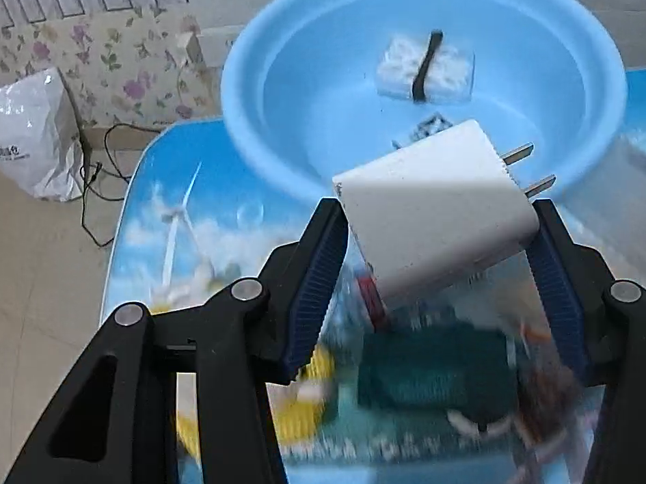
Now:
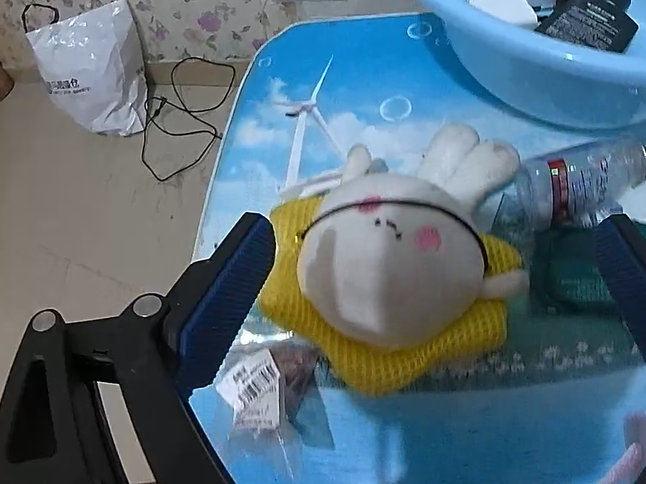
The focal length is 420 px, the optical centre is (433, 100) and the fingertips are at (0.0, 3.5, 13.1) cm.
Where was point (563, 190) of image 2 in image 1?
[378, 303]
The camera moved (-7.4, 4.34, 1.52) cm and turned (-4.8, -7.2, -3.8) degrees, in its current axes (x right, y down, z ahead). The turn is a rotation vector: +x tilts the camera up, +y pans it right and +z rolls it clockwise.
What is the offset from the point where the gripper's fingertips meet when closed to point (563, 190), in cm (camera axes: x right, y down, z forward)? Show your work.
Same point in image 1: (378, 303)
Lens distortion: too large to triangulate
Estimated depth ≈ 19.7 cm
Right of the camera ≈ 6.4 cm
Down from the camera ≈ 4.4 cm
From the fingertips = (right, down, depth) − fingertips = (6.4, 4.4, 19.7) − (0.0, 3.5, 13.1) = (6.4, 0.9, 6.6) cm
Between the fingers? no
